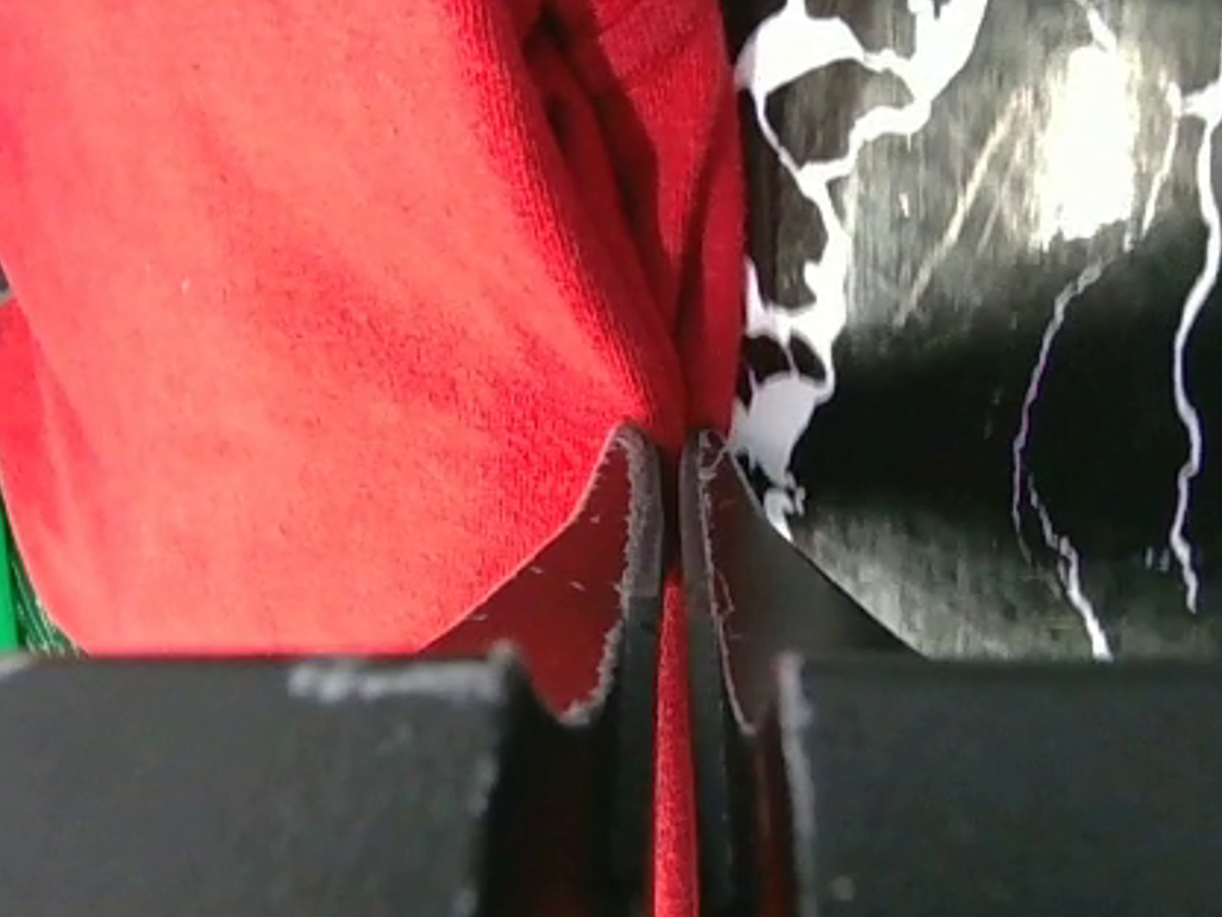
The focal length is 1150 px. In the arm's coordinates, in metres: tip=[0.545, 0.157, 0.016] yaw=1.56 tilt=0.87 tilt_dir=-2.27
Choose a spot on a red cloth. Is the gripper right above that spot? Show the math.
Red cloth: at (301, 39)
Where the gripper would land: (700, 436)
Error right in the image: about -0.047 m
Error up in the image: about 0.051 m
Image right, in the arm's axes = (cos(yaw), sin(yaw)) = (cos(1.56), sin(1.56)) = (0.011, 1.000)
Image up, in the arm's axes = (-sin(yaw), cos(yaw)) = (-1.000, 0.011)
Move = error right * image right + error up * image up = -0.047 * (0.011, 1.000) + 0.051 * (-1.000, 0.011) = (-0.052, -0.046) m
Goal = tip + move = (0.545, 0.157) + (-0.052, -0.046) = (0.493, 0.111) m
Distance to move = sqrt((-0.052)^2 + (-0.046)^2) = 0.069 m
Lined up (within 0.02 m)? 0.069 >= 0.02, so no
